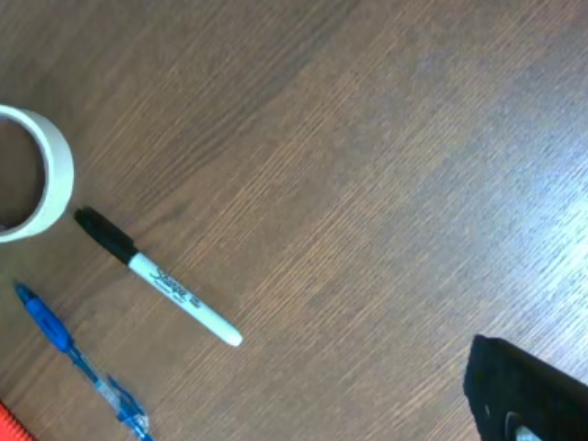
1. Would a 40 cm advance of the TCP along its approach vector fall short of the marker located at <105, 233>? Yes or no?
no
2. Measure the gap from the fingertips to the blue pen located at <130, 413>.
28.3 cm
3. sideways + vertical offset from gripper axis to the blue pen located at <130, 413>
left by 6.7 cm and down by 21.5 cm
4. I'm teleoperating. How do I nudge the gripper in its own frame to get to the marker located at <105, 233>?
left by 8.3 cm, down by 10.4 cm and forward by 21.7 cm
